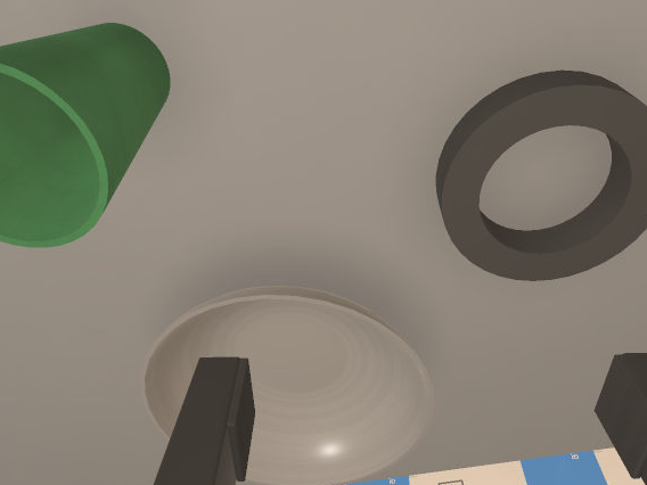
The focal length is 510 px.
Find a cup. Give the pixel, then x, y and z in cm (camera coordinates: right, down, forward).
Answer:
(39, 146), at (-12.9, -4.4, 23.1)

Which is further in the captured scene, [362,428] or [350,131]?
[362,428]

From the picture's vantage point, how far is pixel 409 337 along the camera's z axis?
14.22 inches

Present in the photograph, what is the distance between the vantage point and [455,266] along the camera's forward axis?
12.77 inches

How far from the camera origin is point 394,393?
14.37 inches

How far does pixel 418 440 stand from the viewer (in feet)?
1.14

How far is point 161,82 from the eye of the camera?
24.7 cm

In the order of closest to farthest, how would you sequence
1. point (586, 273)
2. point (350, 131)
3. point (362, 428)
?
point (350, 131), point (586, 273), point (362, 428)

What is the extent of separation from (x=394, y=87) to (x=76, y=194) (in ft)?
0.53

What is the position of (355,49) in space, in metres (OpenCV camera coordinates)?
(0.016, -0.096, 0.252)

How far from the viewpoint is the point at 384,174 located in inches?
11.43

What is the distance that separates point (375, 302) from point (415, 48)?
0.545 feet

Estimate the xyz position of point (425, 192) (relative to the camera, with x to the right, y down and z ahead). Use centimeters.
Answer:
(5.9, -2.9, 29.5)

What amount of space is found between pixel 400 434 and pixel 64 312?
0.26 metres

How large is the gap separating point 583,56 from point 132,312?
1.046ft

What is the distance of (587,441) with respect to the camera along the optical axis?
416 mm

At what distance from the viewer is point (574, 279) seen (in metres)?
0.33
